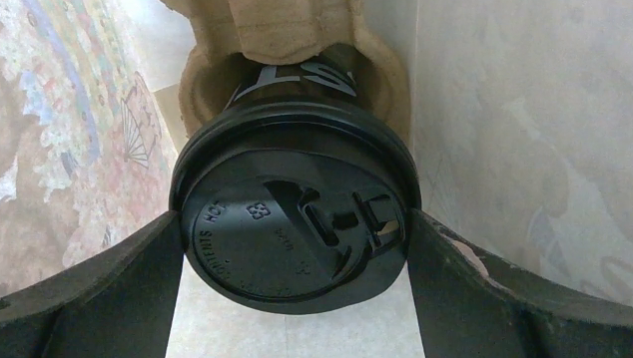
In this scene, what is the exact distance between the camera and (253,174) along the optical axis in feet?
0.419

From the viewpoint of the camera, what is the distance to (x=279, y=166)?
0.127 meters

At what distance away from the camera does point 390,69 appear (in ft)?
0.624

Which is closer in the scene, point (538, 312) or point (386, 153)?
point (538, 312)

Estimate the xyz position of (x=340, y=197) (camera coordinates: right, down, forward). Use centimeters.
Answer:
(0.7, 0.6, 13.2)

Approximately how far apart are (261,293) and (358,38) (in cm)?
10.8

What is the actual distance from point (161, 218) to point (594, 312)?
0.108m

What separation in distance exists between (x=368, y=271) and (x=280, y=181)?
43 mm

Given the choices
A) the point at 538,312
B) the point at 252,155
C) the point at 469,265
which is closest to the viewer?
the point at 538,312

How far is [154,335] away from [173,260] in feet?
0.075

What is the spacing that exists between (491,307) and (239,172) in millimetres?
77

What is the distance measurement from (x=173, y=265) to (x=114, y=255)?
0.090 ft

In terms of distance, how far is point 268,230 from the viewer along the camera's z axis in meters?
0.136

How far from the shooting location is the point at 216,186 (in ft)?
0.424

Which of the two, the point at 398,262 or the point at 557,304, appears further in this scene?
the point at 398,262

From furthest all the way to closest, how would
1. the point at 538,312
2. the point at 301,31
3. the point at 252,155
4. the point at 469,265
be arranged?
the point at 301,31
the point at 252,155
the point at 469,265
the point at 538,312

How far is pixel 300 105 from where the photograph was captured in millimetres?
131

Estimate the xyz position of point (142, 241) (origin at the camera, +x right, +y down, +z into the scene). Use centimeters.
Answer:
(-4.4, 1.6, 10.7)

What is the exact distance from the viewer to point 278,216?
133mm

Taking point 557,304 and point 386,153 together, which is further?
point 386,153

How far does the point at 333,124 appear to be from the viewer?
0.132m

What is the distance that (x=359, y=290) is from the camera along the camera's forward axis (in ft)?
0.488

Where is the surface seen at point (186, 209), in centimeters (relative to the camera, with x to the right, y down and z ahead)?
(-4.0, 1.0, 13.3)
